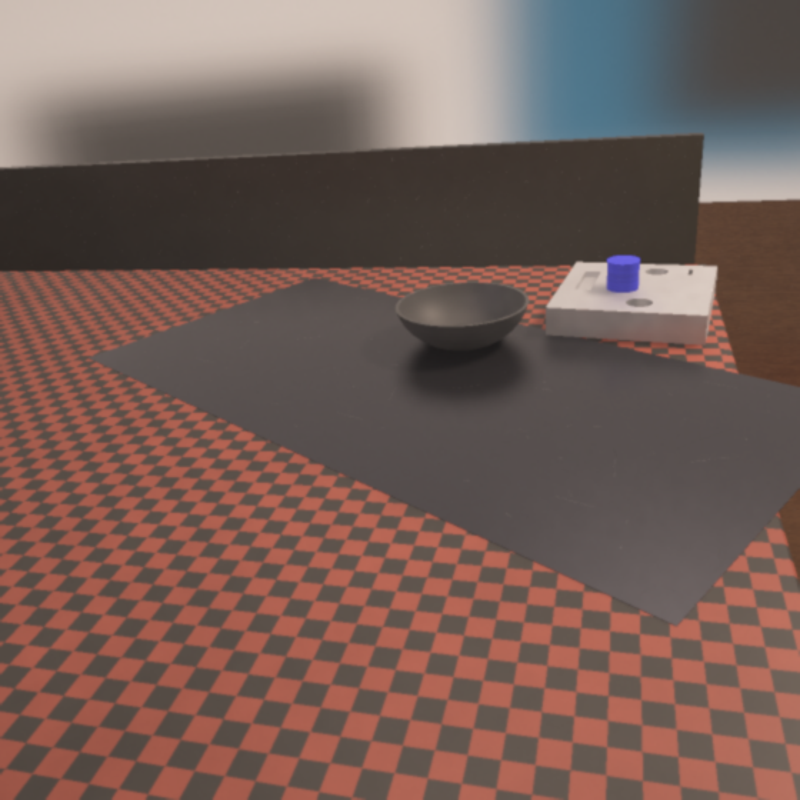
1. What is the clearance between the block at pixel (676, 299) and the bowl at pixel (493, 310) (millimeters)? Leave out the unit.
18
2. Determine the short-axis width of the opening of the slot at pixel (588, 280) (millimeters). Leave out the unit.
16
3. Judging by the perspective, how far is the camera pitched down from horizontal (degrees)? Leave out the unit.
26
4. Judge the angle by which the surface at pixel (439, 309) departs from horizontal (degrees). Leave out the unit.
49
